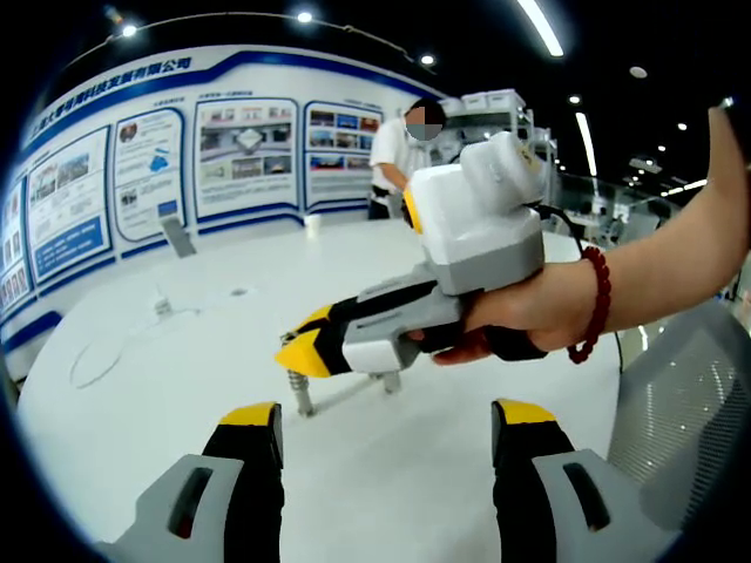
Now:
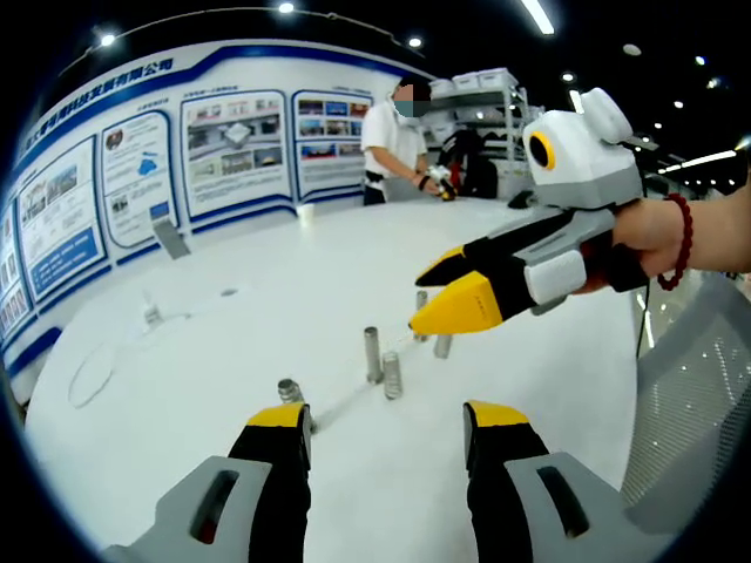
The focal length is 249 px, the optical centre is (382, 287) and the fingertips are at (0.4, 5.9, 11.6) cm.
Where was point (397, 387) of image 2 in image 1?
[396, 382]
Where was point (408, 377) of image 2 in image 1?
[406, 374]
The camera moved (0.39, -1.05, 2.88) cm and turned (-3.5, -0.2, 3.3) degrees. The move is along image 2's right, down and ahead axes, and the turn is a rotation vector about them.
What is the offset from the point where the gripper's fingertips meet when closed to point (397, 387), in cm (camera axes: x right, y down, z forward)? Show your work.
Match in image 1: (396, 382)
Lens distortion: small
Corrected for the turn = (396, 382) rotated by (3.5, 0.2, -3.3) degrees = (401, 364)
Parallax in y = 364 - 387 = -23 px
Pixels from centre = 364 - 287 = 77 px
Depth = (focal length * move down - pixels from centre * move ahead) / parallax = (249 * (-1.05) - 77 * 2.88) / (-23) = (-261.45 - 221.76) / (-23) = -483.21 / (-23) = 21.0 cm
Right of the camera ~ 1.4 cm
Down from the camera ~ 9.0 cm
From the fingertips = (right, down, depth) - fingertips = (1.4, 9.0, 21.0) - (0.4, 5.9, 11.6) = (1.0, 3.1, 9.4) cm
Between the fingers? no
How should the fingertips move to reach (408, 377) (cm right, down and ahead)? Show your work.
Match in image 1: (406, 374)
Lens distortion: small
Corrected for the turn = (406, 374) rotated by (3.5, 0.2, -3.3) degrees = (411, 356)
Parallax in y = 356 - 377 = -21 px
Pixels from centre = 356 - 287 = 69 px
Depth = (focal length * move down - pixels from centre * move ahead) / parallax = (249 * (-1.05) - 69 * 2.88) / (-21) = (-261.45 - 198.72) / (-21) = -460.17 / (-21) = 21.9 cm
Right of the camera ~ 2.5 cm
Down from the camera ~ 8.3 cm
From the fingertips = (right, down, depth) - fingertips = (2.5, 8.3, 21.9) - (0.4, 5.9, 11.6) = (2.1, 2.4, 10.3) cm
Between the fingers? no
